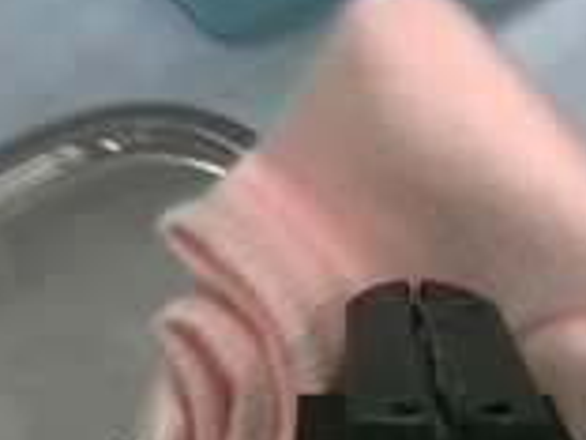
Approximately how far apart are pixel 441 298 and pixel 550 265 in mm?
11

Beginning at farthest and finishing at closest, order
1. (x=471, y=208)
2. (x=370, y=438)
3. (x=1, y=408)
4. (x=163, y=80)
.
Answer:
(x=163, y=80) > (x=1, y=408) > (x=471, y=208) > (x=370, y=438)

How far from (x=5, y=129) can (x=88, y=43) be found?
25 mm

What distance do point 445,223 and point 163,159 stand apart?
2.87 inches

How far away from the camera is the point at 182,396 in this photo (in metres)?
0.087

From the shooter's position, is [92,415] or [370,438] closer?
[370,438]

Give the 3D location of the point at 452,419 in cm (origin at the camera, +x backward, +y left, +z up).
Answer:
(-6.2, -1.2, -1.6)

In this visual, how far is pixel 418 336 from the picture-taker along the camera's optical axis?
7.5cm

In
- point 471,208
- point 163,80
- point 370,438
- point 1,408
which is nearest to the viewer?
point 370,438

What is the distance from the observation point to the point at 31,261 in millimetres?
135

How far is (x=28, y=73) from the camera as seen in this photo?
0.518 feet

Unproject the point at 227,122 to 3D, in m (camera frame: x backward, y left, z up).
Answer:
(-0.153, 0.012, 0.018)

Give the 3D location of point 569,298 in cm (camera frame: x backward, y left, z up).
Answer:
(-7.9, -2.7, -0.8)

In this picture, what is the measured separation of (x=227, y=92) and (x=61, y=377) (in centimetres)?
6.4

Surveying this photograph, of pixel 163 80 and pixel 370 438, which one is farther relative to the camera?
pixel 163 80

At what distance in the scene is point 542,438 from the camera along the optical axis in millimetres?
60

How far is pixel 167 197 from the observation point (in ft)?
0.471

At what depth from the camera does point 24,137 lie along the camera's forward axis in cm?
14.6

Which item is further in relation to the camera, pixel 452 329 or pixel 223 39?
pixel 223 39

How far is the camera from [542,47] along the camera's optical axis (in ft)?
0.580

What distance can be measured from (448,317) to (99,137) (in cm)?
9.0

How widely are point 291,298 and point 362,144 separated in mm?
19

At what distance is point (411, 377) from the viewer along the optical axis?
6.6 centimetres
